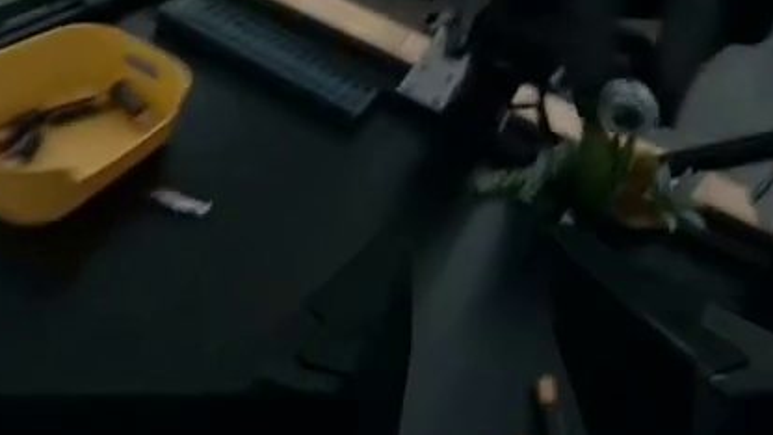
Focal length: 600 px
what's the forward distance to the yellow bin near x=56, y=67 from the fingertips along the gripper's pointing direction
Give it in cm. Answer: 33.7cm.
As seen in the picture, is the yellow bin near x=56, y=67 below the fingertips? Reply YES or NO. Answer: NO.
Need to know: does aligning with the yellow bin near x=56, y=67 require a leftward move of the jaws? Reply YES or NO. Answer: YES.
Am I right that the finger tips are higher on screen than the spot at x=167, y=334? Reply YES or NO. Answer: YES.
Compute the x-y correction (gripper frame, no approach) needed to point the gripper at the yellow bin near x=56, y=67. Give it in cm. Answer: 28.2cm to the left, 4.2cm down.
